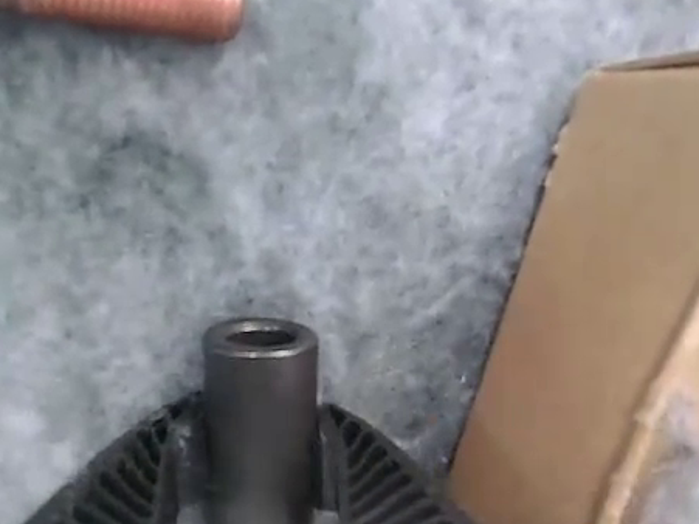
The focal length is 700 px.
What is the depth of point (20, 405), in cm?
10.3
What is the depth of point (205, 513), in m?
0.111
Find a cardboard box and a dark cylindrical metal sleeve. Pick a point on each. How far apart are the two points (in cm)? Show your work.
Cardboard box: at (648, 296), depth ≈ 9.3 cm
Dark cylindrical metal sleeve: at (262, 360), depth ≈ 9.8 cm
Gap in the image plane ≈ 5.2 cm
Depth gap = 9.8 − 9.3 = 0.5 cm
Distance = √(gap in the image plane² + depth gap²) = √(5.2² + 0.5²) = 5.2 cm
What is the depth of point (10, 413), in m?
0.103
